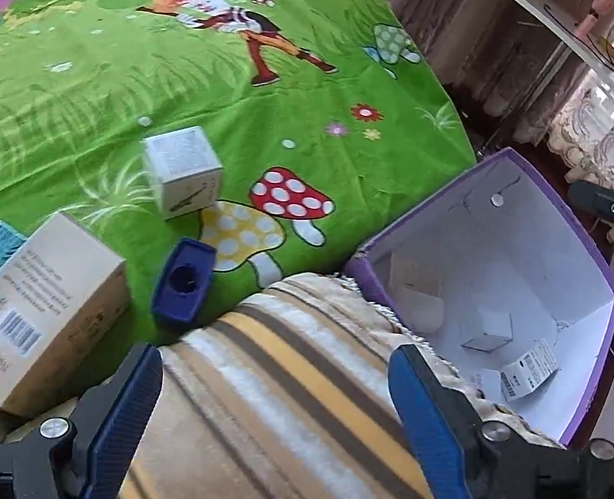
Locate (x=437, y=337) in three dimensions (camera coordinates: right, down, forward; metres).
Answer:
(0.135, 0.090, 0.393)

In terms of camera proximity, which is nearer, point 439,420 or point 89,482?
point 89,482

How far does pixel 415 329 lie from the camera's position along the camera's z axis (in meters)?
0.374

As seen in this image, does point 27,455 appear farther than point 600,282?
No

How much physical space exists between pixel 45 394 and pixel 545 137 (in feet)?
6.317

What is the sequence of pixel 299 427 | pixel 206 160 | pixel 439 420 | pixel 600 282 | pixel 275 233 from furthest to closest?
pixel 600 282 > pixel 275 233 > pixel 206 160 > pixel 299 427 > pixel 439 420

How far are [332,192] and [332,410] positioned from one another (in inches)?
7.67

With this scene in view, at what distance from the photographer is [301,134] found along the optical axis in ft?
1.116

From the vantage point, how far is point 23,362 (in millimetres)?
139

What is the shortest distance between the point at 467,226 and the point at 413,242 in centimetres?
10.7

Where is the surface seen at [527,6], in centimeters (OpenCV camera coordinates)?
(55.6, -58.6, 74.6)

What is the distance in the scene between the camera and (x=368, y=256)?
0.291 m

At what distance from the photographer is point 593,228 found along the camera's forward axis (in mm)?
1426

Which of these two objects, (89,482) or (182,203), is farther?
(182,203)

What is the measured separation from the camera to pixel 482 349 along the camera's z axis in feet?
1.315

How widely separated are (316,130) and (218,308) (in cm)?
19.1

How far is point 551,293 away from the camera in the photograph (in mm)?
467

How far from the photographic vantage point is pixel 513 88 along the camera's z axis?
1428mm

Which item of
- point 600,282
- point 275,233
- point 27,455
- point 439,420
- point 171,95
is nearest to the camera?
point 27,455

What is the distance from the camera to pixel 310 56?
0.413 meters

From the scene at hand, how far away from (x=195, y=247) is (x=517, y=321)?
1.338 feet

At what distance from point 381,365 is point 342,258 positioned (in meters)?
0.126

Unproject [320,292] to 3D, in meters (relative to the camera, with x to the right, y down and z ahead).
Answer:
(0.008, 0.025, 0.229)
